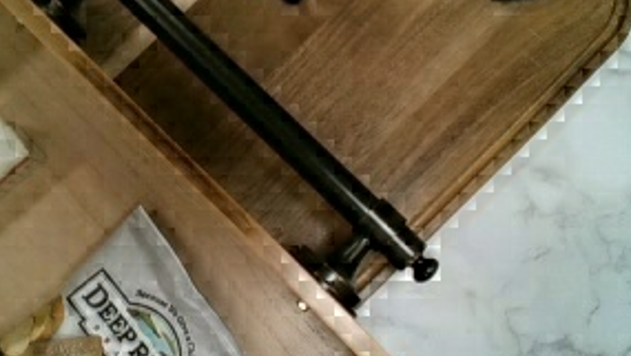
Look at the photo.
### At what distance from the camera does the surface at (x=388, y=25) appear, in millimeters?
Approximately 467 millimeters

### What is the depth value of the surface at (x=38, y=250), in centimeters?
Approximately 42.4 centimeters

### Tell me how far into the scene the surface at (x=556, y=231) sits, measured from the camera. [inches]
Approximately 18.4 inches

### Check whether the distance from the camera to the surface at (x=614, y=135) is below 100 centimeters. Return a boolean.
True

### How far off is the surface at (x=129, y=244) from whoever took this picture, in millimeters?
Approximately 409 millimeters

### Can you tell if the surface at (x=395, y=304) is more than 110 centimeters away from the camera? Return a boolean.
False

